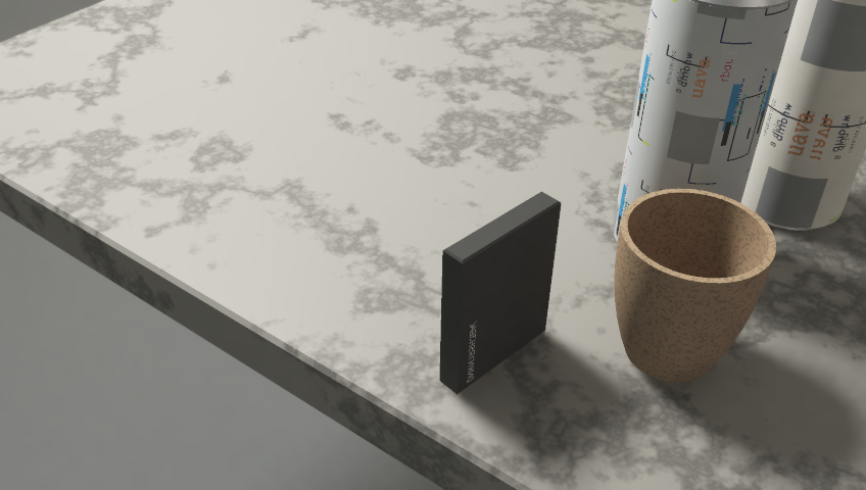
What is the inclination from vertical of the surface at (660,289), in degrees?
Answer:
1
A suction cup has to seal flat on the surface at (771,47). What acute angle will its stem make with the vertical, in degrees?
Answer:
90
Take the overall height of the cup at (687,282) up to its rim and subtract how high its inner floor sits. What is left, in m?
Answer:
0.059
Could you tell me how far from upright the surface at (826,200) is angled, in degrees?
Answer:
0
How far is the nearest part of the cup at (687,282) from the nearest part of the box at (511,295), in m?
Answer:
0.023
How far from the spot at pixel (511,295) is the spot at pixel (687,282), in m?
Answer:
0.066
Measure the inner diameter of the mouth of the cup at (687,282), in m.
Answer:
0.051
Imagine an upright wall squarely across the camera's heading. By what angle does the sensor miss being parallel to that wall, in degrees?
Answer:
39
